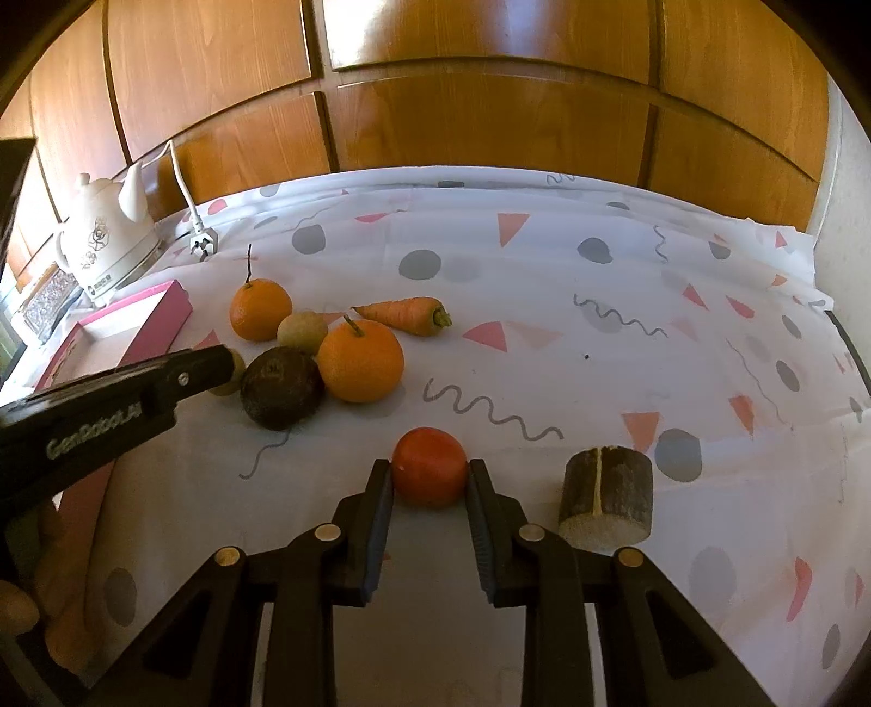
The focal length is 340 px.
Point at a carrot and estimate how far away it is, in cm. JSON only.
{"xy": [418, 315], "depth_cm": 17.2}
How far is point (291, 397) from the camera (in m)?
0.138
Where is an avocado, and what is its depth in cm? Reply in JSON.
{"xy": [282, 384], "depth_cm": 13.9}
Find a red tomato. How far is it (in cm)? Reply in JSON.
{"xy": [430, 467], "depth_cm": 11.1}
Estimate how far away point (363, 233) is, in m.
0.239
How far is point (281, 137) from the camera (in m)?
0.306
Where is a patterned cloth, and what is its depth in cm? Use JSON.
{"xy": [673, 330], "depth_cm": 17.6}
